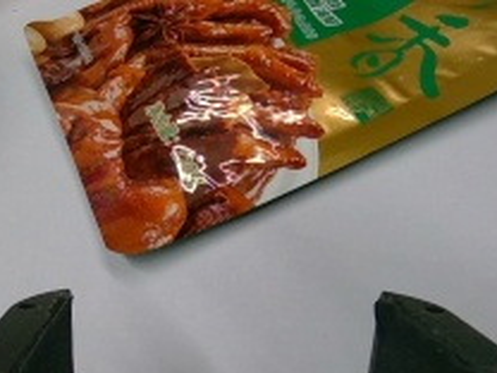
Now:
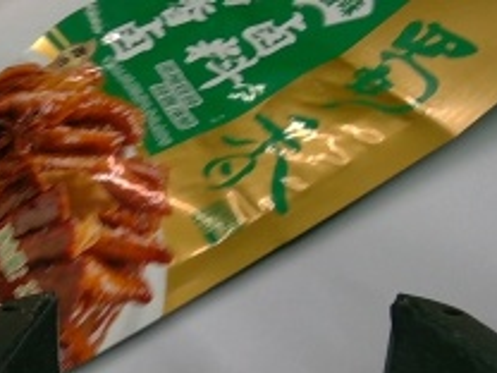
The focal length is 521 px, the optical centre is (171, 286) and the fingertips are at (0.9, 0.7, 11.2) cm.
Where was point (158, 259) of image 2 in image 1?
[310, 133]
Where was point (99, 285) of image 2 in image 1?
[252, 153]
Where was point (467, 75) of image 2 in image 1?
out of view
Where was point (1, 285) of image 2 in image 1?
[156, 149]
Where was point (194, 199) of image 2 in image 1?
[343, 84]
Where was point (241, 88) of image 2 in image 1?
out of view
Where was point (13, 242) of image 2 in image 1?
[165, 115]
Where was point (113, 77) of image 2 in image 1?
out of view
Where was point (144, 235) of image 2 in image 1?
[295, 113]
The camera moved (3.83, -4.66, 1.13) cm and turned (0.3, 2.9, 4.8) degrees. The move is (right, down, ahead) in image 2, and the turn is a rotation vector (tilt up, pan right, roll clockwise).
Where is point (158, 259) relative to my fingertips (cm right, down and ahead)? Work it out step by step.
In image 1: (310, 133)
Lens distortion: small
With the camera's turn undone = (310, 133) rotated by (-0.3, -2.9, -4.8) degrees = (269, 128)
Shift in y = 128 - 259 = -131 px
Pixels from centre = 128 - 286 = -158 px
Depth = (focal length * move down - pixels from centre * move ahead) / shift = (521 * (-4.66) - (-158) * 1.13) / (-131) = (-2427.86 - (-178.54)) / (-131) = -2249.32 / (-131) = 17.2 cm
Right of the camera = (x - centre x) * depth / focal length = (158 - 171) * 17.2 / 521 = -0.4 cm
Down from the camera = (y - centre y) * depth / focal length = (259 - 286) * 17.2 / 521 = -0.9 cm
From the fingertips = (right, down, depth) - fingertips = (-0.4, -0.9, 17.2) - (0.9, 0.7, 11.2) = (-1.3, -1.6, 6.0) cm
Between the fingers? no
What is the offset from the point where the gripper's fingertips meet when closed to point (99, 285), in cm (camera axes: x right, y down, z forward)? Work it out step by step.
In image 1: (252, 153)
Lens distortion: small
With the camera's turn undone = (252, 153) rotated by (-0.3, -2.9, -4.8) degrees = (214, 152)
Shift in y = 152 - 285 = -133 px
Pixels from centre = 152 - 286 = -134 px
Depth = (focal length * move down - pixels from centre * move ahead) / shift = (521 * (-4.66) - (-134) * 1.13) / (-133) = (-2427.86 - (-151.42)) / (-133) = -2276.44 / (-133) = 17.1 cm
Right of the camera = (x - centre x) * depth / focal length = (99 - 171) * 17.1 / 521 = -2.4 cm
Down from the camera = (y - centre y) * depth / focal length = (285 - 286) * 17.1 / 521 = 0.0 cm
From the fingertips = (right, down, depth) - fingertips = (-2.4, 0.0, 17.1) - (0.9, 0.7, 11.2) = (-3.3, -0.7, 5.9) cm
Between the fingers? no
